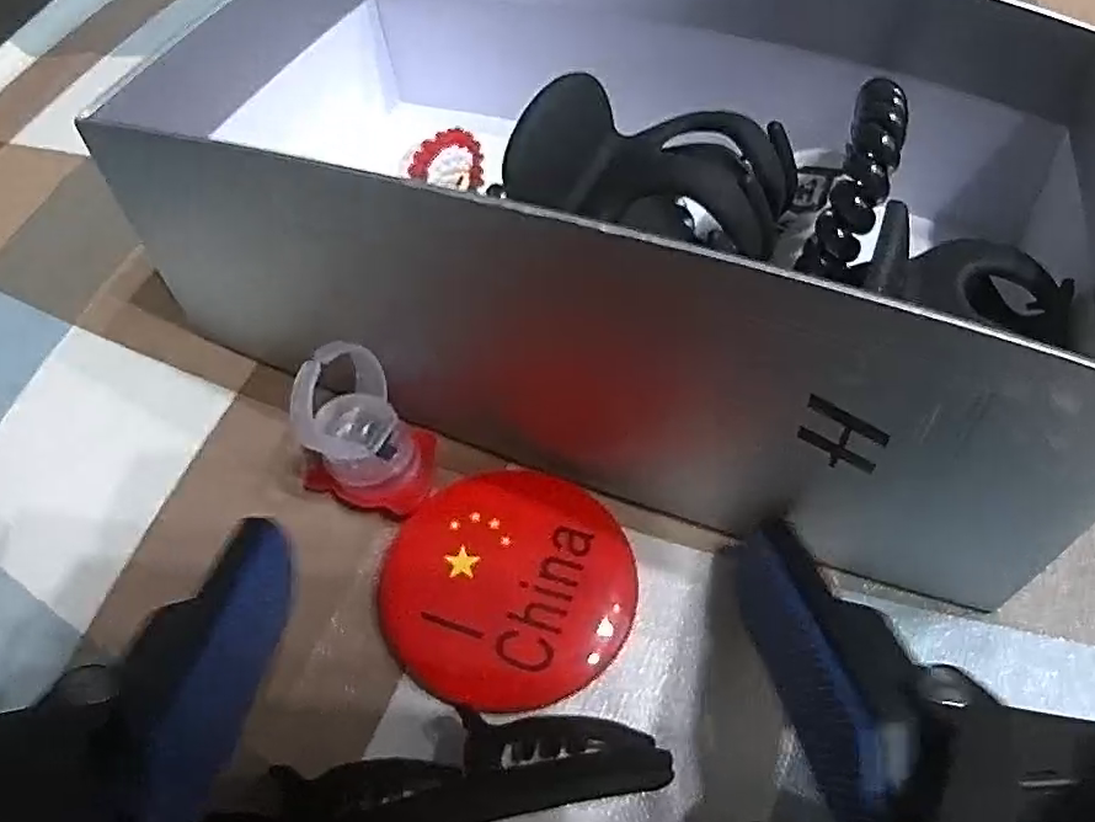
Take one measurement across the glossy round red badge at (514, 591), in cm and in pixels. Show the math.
True size ≈ 4.4 cm
Endpoints: (373, 591), (639, 591)
Size in the image = 639 - 373 = 266 px
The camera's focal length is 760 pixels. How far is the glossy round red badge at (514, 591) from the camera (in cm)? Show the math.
Depth = focal length · true size / size in the image = 760 · 4.4 / 266 = 12.6 cm
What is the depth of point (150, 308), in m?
0.180
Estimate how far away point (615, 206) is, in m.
0.133
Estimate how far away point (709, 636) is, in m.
0.114
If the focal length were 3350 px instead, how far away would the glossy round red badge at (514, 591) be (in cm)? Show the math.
Depth = focal length · true size / size in the image = 3350 · 4.4 / 266 = 55.4 cm
